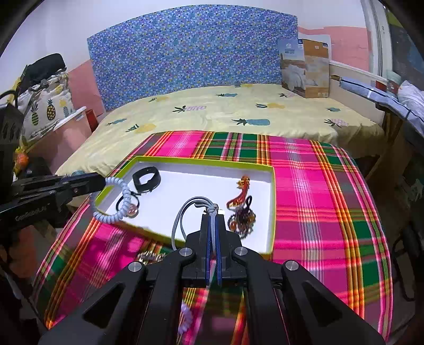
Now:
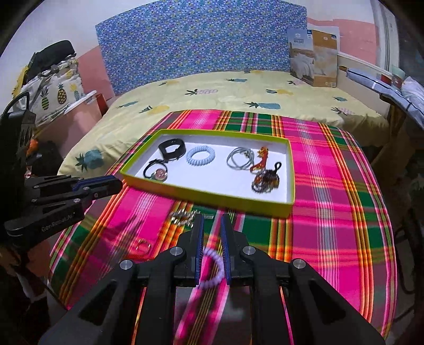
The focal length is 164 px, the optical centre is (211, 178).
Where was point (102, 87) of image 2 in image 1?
[93, 103]
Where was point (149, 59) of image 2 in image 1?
[138, 75]
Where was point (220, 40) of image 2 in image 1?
[210, 54]
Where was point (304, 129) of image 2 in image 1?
[293, 149]
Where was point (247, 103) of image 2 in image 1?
[234, 119]
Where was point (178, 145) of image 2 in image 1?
[152, 174]
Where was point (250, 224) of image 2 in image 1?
hidden
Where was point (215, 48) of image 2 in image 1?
[205, 62]
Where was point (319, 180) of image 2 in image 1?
[308, 213]
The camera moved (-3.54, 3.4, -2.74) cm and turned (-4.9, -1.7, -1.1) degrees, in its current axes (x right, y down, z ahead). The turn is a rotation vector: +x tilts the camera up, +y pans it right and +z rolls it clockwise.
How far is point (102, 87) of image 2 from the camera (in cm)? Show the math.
In image 1: (93, 103)
Lens distortion: too large to triangulate
Depth by eye ≈ 110.5 cm
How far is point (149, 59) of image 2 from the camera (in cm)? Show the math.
In image 1: (138, 75)
Lens distortion: too large to triangulate
Depth by eye ≈ 106.9 cm
